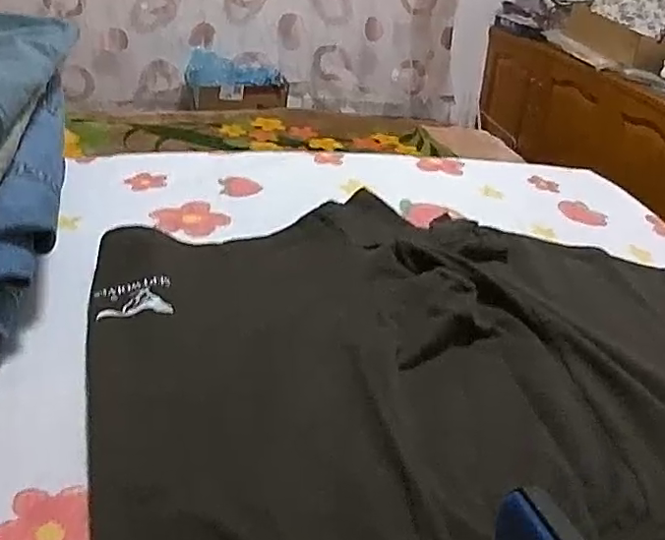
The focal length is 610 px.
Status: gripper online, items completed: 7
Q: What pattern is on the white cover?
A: Flowers, mostly pink and yellow
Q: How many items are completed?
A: 7 items
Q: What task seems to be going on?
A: Clothes seem to be getting laid out and folded.
Q: Out of the point at column 167, row 188 and the point at column 422, row 452, which one is the farther away?
A: point at column 167, row 188
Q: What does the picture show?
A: A dark garment with a small white logo lies spread on a flower-patterned surface, with folded denim to the left and wooden cabinets behind.
